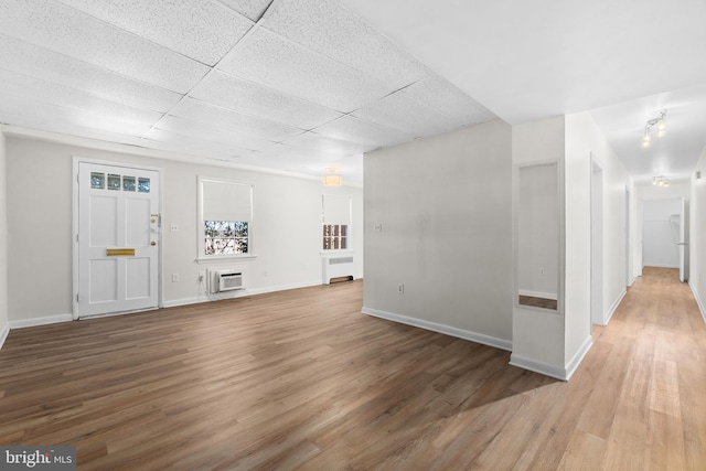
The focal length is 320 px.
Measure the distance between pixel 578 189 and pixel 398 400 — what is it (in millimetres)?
2596

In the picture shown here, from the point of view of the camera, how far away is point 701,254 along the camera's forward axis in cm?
504

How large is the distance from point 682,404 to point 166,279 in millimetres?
6487

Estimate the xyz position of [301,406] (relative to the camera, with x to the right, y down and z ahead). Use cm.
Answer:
(-38, 128, 236)

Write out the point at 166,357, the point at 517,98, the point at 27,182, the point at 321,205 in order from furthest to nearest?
the point at 321,205 → the point at 27,182 → the point at 166,357 → the point at 517,98

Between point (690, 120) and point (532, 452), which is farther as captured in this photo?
point (690, 120)

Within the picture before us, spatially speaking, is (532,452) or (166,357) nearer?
(532,452)

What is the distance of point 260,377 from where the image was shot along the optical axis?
284cm

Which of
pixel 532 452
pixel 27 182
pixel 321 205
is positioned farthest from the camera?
pixel 321 205

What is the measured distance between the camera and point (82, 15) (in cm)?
188

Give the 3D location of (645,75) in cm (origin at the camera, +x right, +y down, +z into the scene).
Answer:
(187, -102, 203)

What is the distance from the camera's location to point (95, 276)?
4.79 metres

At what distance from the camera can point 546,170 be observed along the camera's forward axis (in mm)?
2895

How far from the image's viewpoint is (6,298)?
13.4 feet

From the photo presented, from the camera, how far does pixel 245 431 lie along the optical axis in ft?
6.77

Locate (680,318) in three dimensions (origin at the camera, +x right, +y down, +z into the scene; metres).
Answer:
(4.76, 1.20, 4.61)

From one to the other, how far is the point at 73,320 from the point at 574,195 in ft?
21.5

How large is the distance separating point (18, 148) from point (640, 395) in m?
7.38

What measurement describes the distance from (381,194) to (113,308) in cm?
452

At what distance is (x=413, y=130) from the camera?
3969mm

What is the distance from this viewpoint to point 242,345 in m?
3.64

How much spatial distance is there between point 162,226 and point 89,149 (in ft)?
4.89

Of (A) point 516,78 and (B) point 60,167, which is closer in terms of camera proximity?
(A) point 516,78
